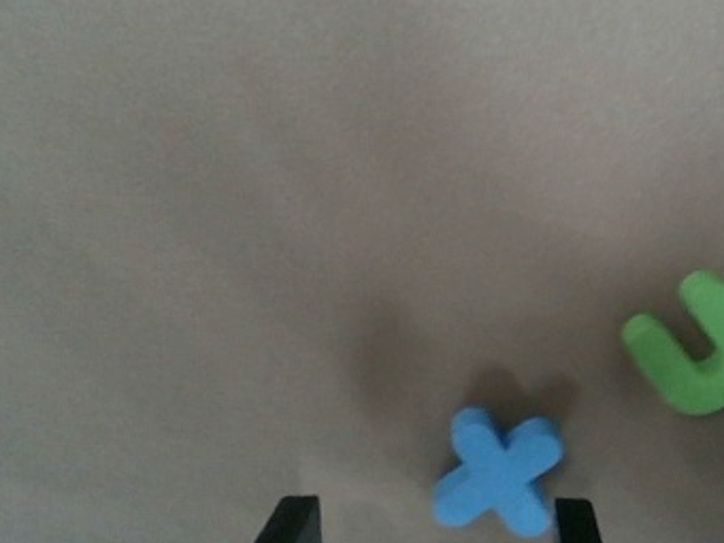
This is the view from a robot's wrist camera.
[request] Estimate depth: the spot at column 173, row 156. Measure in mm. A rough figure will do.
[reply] 159
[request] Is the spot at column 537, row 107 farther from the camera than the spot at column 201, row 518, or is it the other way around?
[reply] spot at column 201, row 518
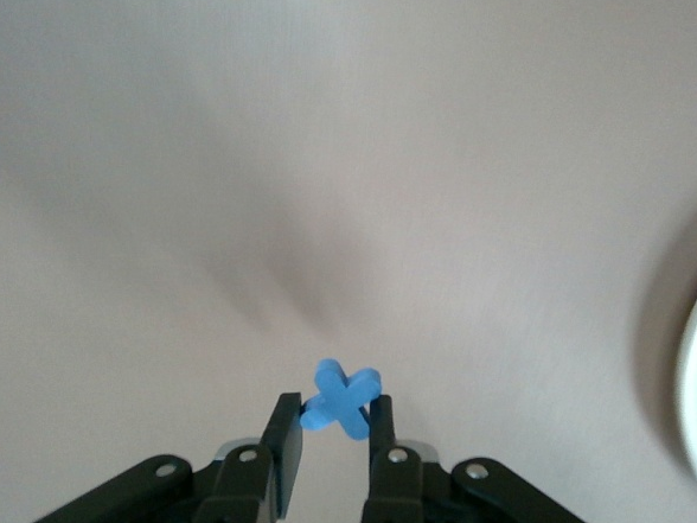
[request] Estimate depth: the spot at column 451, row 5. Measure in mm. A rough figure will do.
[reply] 203
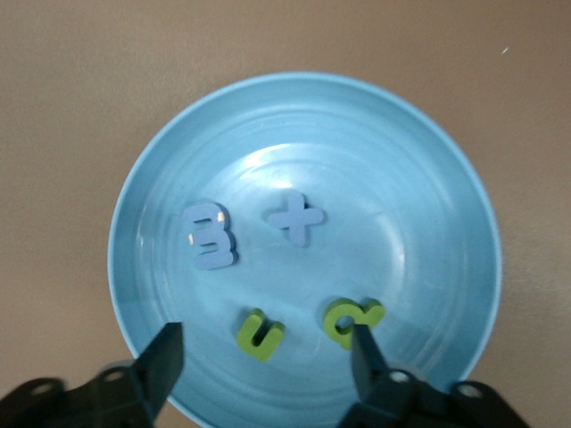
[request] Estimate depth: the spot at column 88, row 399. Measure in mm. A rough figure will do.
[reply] 104
